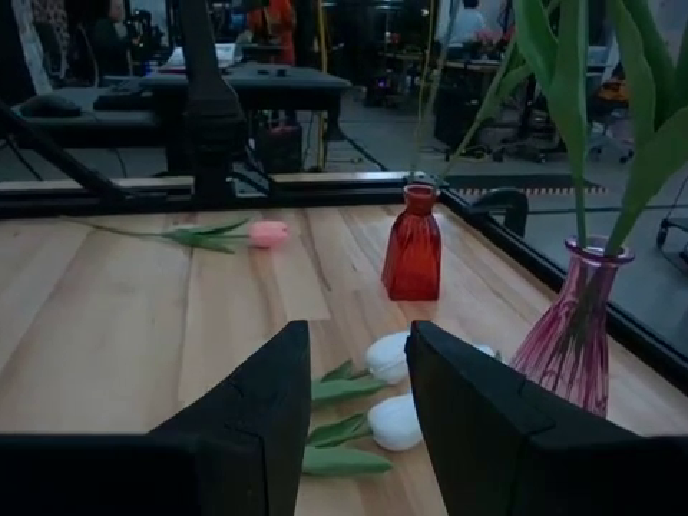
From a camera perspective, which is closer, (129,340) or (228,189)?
(129,340)

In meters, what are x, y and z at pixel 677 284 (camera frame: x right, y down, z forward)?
(1.617, 0.129, 2.338)

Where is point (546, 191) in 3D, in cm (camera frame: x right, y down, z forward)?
(143.4, -47.4, 338.3)

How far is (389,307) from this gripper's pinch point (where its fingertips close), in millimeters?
363

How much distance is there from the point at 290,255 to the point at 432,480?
32.9cm

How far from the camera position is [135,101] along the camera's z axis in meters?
1.013

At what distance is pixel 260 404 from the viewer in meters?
0.066

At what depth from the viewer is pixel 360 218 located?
69.0 centimetres

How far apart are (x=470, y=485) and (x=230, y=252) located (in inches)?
20.08

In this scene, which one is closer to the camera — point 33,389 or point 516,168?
point 33,389

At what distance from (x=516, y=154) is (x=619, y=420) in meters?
4.219

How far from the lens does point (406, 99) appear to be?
4.971 m

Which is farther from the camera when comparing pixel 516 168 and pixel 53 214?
pixel 516 168

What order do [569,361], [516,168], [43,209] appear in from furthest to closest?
[516,168]
[43,209]
[569,361]

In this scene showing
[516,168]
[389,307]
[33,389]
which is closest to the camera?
[33,389]

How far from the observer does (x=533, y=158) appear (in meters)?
4.136

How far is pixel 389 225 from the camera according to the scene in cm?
66.7

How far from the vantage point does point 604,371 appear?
283 millimetres

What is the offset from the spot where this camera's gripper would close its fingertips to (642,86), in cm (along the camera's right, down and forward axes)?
(12.4, -9.3, 9.7)

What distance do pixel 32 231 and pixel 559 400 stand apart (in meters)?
0.677

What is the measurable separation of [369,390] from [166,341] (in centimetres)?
18.1

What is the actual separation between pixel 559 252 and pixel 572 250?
247.6 cm

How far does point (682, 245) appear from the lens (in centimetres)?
274.8

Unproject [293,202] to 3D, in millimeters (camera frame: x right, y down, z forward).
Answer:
(-78, -84, 707)

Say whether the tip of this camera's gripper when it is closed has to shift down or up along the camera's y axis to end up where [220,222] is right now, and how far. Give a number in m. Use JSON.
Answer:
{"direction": "up", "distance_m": 0.068}

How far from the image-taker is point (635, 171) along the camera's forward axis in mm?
229

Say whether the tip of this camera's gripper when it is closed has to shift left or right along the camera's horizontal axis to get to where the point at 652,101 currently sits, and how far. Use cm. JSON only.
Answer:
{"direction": "right", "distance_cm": 12.7}
